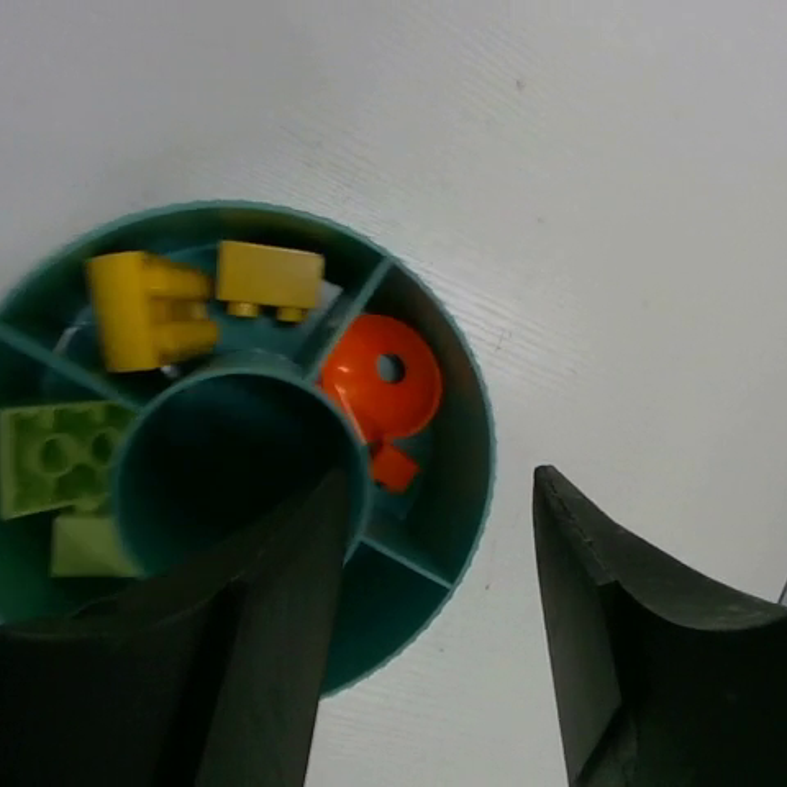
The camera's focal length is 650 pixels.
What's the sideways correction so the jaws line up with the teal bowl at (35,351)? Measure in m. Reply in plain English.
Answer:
Maybe 0.103 m to the left.
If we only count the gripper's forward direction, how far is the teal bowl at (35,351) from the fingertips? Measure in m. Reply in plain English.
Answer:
0.033 m forward.
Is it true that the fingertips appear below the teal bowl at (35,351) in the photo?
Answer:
Yes.
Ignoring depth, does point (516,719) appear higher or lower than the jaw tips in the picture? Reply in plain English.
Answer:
Point (516,719) is lower in the picture.
